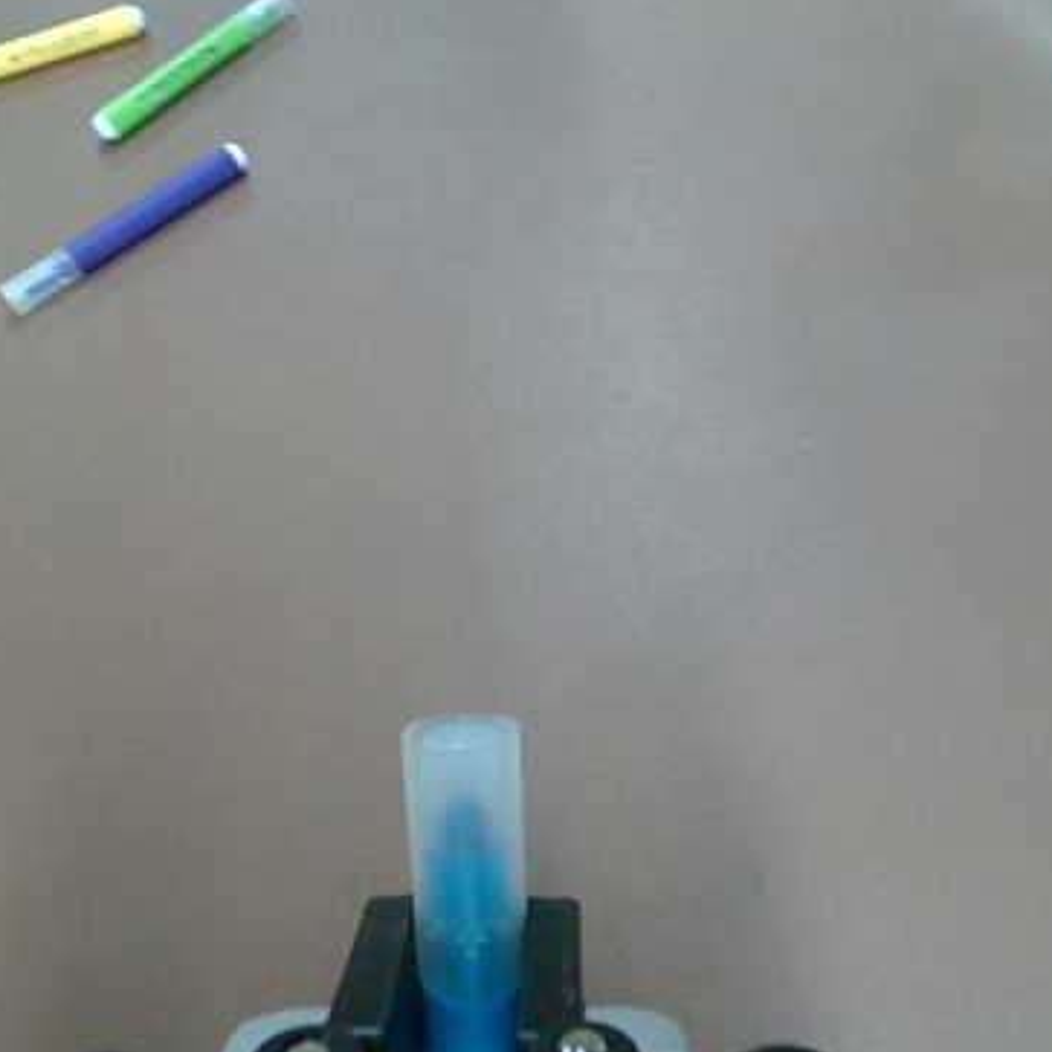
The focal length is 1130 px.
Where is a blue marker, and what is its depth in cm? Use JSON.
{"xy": [221, 169], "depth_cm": 53.9}
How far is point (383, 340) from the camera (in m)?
0.47
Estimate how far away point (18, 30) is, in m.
0.66
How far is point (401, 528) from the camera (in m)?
0.42
